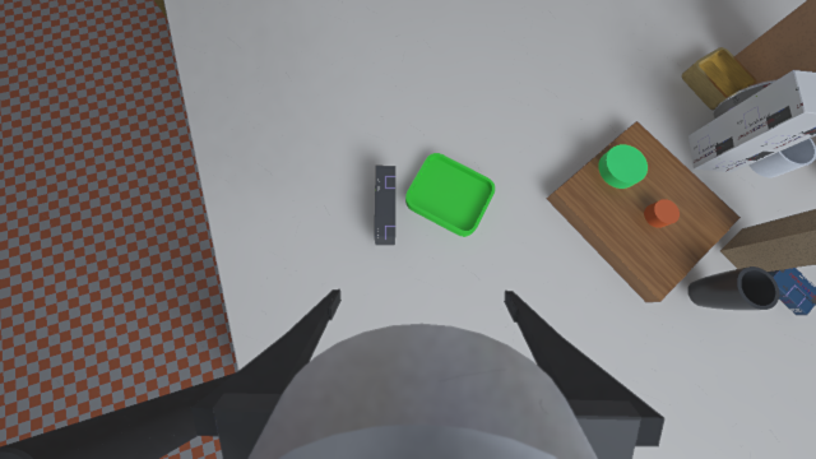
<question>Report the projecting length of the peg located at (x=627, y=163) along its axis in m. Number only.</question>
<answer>0.017</answer>
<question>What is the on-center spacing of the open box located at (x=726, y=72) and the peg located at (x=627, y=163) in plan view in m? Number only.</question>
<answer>0.240</answer>
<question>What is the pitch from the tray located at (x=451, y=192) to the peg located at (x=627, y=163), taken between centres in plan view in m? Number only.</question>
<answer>0.217</answer>
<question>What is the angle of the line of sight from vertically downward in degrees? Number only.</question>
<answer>16</answer>
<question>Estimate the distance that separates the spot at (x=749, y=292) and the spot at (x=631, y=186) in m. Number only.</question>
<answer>0.169</answer>
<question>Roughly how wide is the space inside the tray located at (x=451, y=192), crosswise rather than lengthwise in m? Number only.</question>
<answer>0.075</answer>
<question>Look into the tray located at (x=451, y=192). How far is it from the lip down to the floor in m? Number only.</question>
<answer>0.010</answer>
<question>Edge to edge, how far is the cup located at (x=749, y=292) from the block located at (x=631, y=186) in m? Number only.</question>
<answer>0.017</answer>
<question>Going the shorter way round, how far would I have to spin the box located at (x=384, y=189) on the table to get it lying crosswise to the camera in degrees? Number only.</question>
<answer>90</answer>
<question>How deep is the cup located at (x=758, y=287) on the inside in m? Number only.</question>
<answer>0.069</answer>
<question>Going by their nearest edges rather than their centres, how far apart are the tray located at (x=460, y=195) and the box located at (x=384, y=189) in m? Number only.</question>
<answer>0.013</answer>
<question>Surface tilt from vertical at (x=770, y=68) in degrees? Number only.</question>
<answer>0</answer>
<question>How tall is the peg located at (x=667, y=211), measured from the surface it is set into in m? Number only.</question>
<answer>0.018</answer>
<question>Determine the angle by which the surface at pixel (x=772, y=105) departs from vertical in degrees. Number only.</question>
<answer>0</answer>
